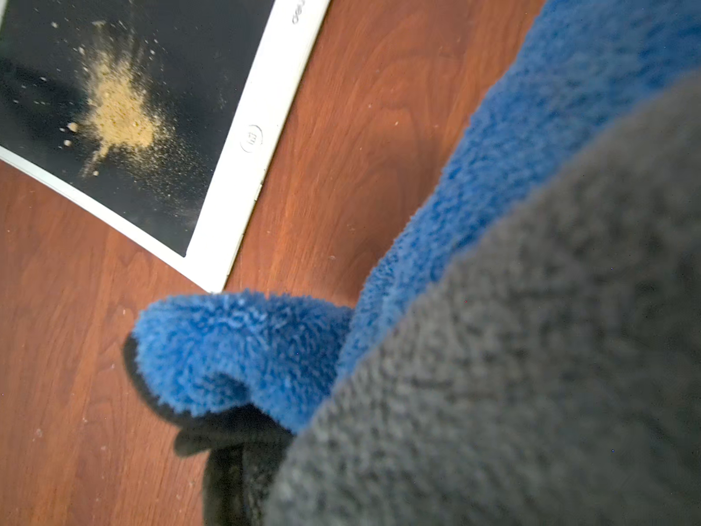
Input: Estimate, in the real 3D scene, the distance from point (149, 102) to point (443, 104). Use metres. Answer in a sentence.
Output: The estimated distance from point (443, 104) to point (149, 102) is 0.160 m.
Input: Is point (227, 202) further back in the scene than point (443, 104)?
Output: Yes
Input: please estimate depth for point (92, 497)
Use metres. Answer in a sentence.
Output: Along the camera's viewing axis, point (92, 497) is 0.185 m out.
